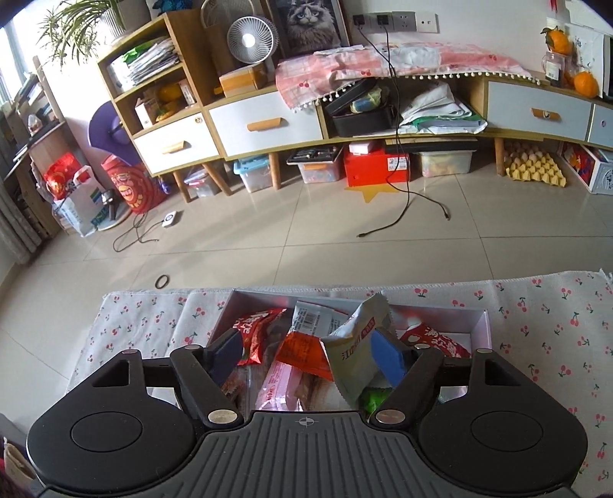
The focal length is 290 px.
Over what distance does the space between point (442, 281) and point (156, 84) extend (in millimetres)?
1265

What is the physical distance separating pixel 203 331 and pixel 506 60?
107.2 cm

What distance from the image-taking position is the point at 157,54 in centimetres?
65.9

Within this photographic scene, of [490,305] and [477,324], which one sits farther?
[490,305]

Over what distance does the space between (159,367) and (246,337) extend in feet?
0.55

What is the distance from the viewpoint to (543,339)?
0.704 feet

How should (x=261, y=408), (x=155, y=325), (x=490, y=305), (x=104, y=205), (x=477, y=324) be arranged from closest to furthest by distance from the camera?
(x=261, y=408) < (x=477, y=324) < (x=490, y=305) < (x=155, y=325) < (x=104, y=205)

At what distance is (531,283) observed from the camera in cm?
25.8

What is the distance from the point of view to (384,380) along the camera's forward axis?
0.689ft

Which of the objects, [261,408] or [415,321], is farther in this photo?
[415,321]

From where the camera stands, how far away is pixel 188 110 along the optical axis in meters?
0.86

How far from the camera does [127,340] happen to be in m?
0.34

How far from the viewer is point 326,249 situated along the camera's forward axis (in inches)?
32.28

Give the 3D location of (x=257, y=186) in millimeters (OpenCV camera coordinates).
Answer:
(-201, -311, 1111)

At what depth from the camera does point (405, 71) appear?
2.149 feet

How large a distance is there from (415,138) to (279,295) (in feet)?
2.58

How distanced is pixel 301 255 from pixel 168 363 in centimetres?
75.3

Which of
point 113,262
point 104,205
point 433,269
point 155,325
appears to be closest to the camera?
point 155,325

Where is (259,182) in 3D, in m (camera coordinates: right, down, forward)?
(-0.191, -0.325, 1.094)

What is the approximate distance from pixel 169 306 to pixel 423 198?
814mm

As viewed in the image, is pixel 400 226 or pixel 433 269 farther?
pixel 400 226

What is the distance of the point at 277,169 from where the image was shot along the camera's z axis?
1.03m

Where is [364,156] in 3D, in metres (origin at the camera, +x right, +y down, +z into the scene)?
(0.190, -0.359, 0.895)
